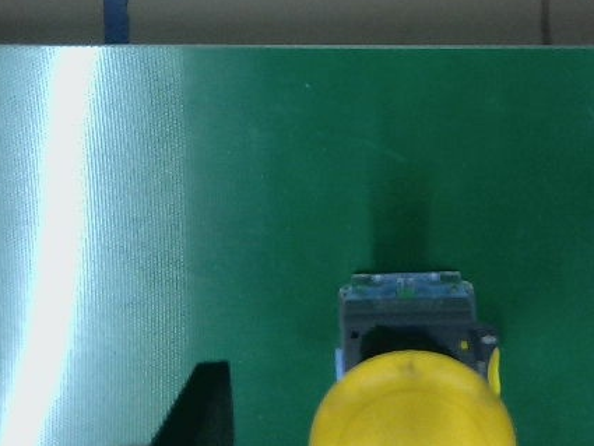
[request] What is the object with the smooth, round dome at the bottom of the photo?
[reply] It looks like a push button with a yellow domed cap.
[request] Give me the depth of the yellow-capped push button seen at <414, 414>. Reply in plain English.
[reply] Its depth is about 13.7 centimetres.
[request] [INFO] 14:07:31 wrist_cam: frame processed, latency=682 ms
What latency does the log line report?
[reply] 682 ms
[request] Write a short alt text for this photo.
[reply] A yellow domed button on a dark base sits on a shiny green surface, with a bright glare on the left.
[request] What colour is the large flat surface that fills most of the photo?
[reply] Green
